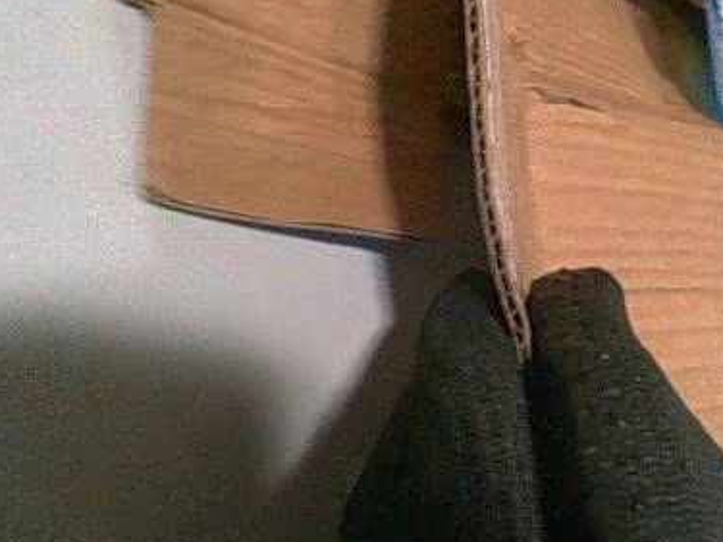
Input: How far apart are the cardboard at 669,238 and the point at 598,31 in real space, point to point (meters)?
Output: 0.056 m.
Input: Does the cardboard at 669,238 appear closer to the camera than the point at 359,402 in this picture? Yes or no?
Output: No.
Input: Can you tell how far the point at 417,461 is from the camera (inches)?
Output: 2.7 in.
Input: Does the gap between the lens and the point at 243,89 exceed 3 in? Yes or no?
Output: Yes.
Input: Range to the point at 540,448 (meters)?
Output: 0.070 m.
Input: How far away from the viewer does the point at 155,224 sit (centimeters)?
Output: 10.0 cm.
